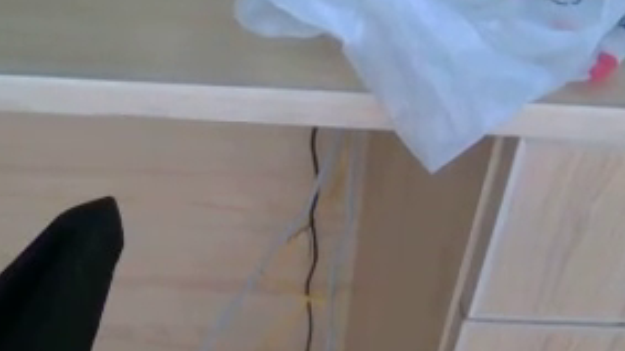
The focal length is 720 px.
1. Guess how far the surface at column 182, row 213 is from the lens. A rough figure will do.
It's about 90 cm away.
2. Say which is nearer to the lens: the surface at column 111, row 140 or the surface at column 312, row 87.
Closer: the surface at column 312, row 87
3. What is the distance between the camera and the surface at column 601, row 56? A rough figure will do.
Depth: 32 cm.
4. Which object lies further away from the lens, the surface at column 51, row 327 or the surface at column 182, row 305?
The surface at column 182, row 305 is deeper.
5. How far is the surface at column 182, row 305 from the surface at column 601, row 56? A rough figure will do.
Roughly 78 cm.
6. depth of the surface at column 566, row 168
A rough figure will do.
It's about 33 cm away.
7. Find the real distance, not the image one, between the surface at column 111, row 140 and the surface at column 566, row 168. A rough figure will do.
Close to 62 cm.
